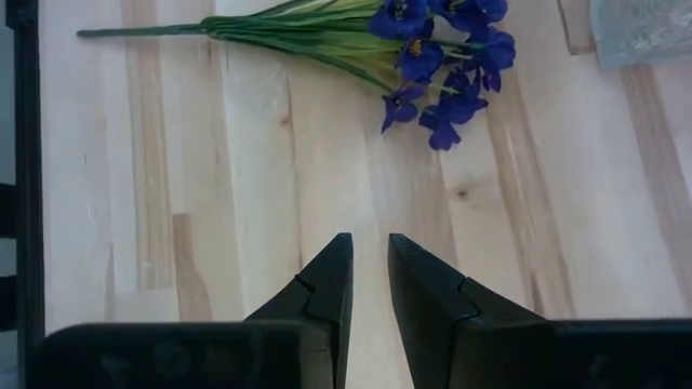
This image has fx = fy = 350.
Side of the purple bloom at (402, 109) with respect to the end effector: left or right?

Going by the photo, right.

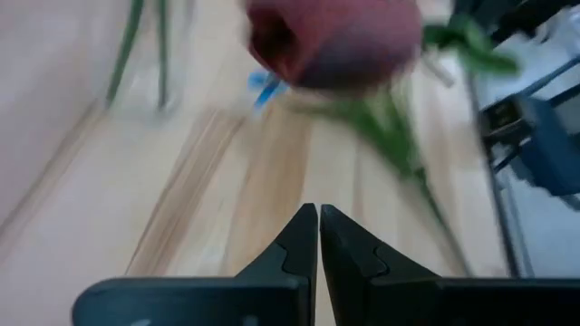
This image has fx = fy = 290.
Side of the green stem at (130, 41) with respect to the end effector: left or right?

Going by the photo, left.

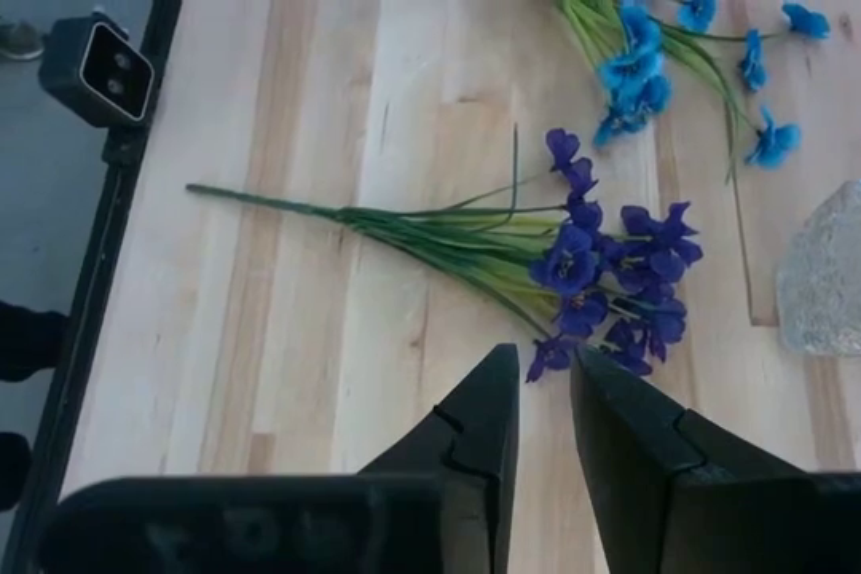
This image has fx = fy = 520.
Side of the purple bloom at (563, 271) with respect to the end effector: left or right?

Going by the photo, right.

